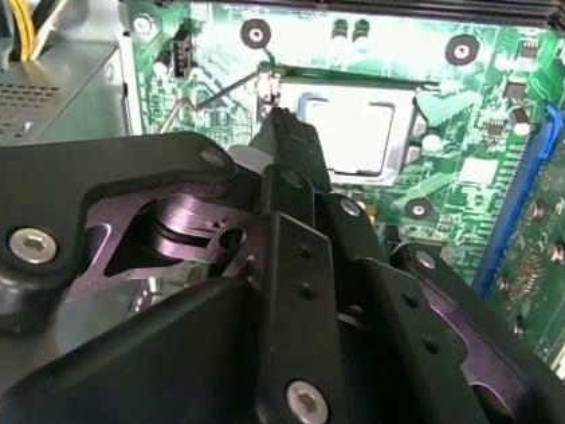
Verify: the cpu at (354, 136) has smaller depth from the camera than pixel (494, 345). nope
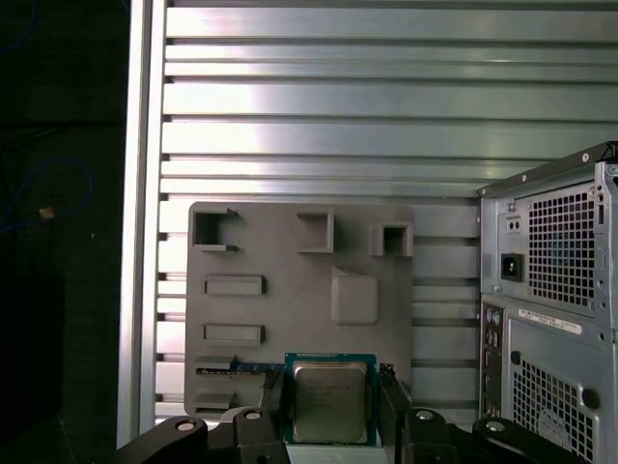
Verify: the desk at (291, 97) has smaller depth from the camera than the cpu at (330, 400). nope
